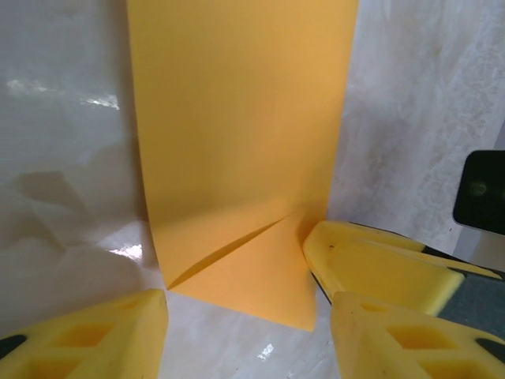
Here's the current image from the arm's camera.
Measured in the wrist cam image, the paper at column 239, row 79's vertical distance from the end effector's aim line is 6 cm up.
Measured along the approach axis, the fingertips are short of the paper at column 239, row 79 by 3 cm.
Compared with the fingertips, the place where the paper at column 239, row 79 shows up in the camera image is higher.
